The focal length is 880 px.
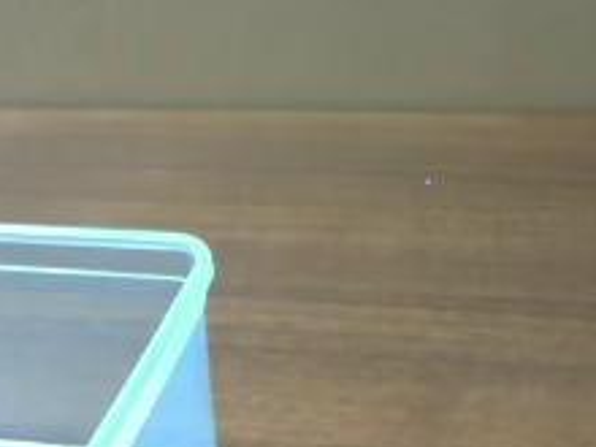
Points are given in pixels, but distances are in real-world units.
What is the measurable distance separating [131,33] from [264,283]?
28.2cm

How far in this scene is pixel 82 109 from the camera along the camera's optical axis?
699mm

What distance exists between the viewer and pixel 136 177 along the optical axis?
0.588 m

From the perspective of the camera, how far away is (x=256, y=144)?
0.615 m

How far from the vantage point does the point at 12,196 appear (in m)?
0.583

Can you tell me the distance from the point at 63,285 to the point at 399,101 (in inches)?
13.92

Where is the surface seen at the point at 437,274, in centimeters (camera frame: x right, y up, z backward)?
(7.3, -2.6, -45.6)

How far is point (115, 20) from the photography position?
66.3 centimetres

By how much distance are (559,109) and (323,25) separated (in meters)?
0.181

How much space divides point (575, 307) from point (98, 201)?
0.301 meters

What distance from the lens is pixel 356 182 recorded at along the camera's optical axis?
1.813ft

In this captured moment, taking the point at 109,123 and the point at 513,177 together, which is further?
the point at 109,123

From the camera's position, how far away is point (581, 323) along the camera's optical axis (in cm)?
40.9

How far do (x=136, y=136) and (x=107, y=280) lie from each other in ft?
1.031

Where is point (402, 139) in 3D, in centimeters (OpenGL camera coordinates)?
(7.2, 5.8, -59.6)

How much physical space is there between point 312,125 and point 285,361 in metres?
0.257

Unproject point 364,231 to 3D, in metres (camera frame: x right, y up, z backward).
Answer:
(0.039, -0.004, -0.500)

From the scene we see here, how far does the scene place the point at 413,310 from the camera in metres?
0.433

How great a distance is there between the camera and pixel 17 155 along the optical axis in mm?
635

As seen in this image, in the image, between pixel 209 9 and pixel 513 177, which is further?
pixel 209 9
